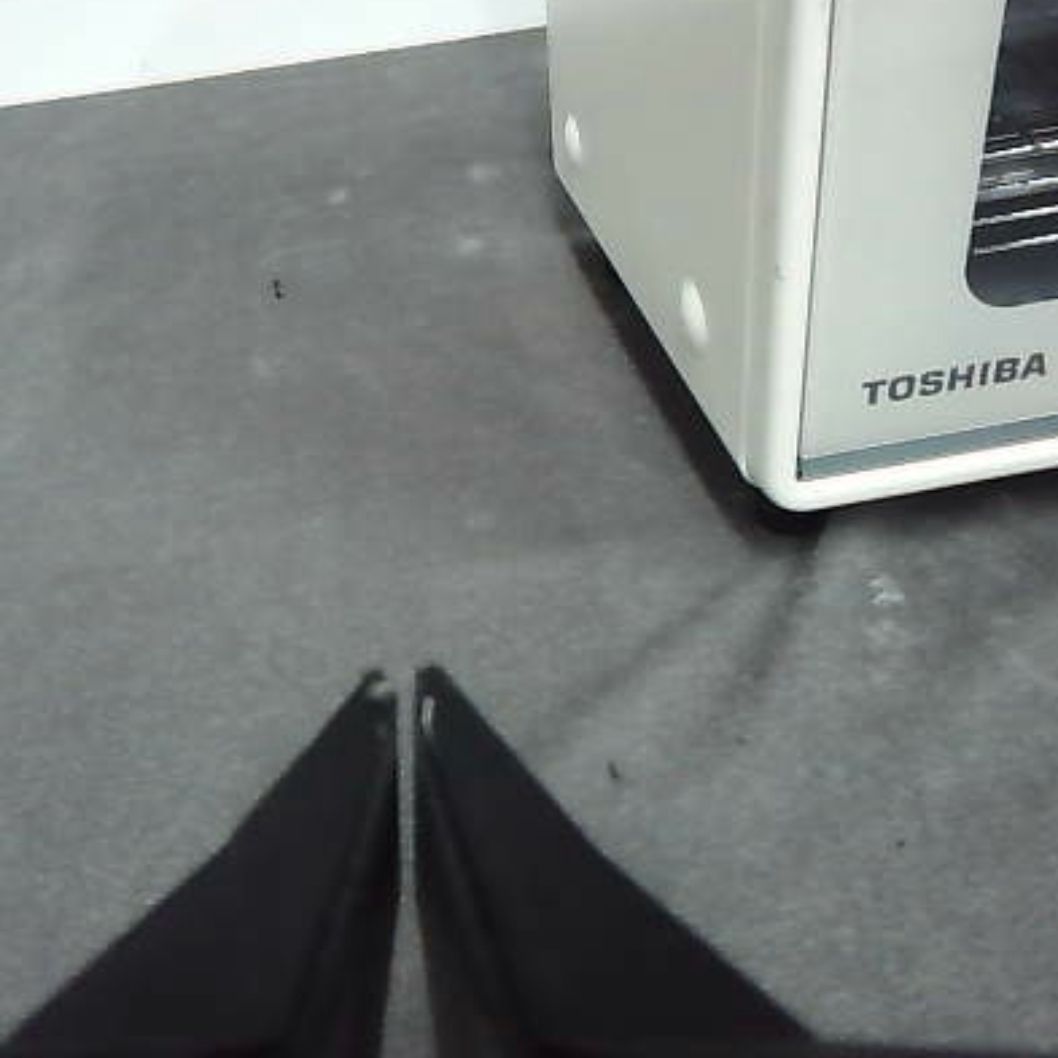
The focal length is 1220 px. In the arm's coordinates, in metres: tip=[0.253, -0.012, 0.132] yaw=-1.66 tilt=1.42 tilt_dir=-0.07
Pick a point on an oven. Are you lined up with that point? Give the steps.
Oven: at (752, 119)
Where the gripper would land if it went straight down: below the image
Offset right in the image ≈ 0.070 m
Offset up in the image ≈ 0.138 m
Image right, in the arm's axes = (cos(yaw), sin(yaw)) = (cos(-1.66), sin(-1.66)) = (-0.089, -0.996)
Image up, in the arm's axes = (-sin(yaw), cos(yaw)) = (0.996, -0.089)
Move = offset right · image right + offset up · image up = 0.070 · (-0.089, -0.996) + 0.138 · (0.996, -0.089) = (0.131, -0.082) m
New position = tip + move = (0.253, -0.012) + (0.131, -0.082) = (0.384, -0.094) m
Length of the move = √(0.131² + (-0.082)²) = 0.155 m
Lined up (within 0.02 m)? 0.155 ≥ 0.02, so no
